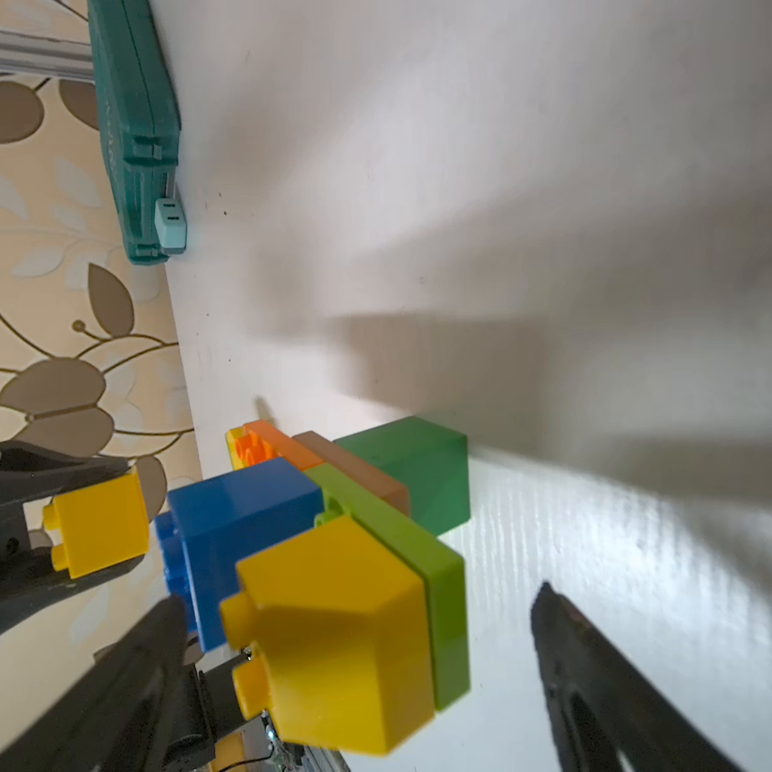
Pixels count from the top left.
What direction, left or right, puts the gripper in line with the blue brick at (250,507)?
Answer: left
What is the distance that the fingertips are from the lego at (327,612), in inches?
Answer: about 0.9 inches
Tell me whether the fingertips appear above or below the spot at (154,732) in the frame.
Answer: above
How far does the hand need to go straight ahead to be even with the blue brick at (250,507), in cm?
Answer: about 2.4 centimetres
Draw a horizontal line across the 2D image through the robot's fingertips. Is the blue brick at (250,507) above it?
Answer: yes
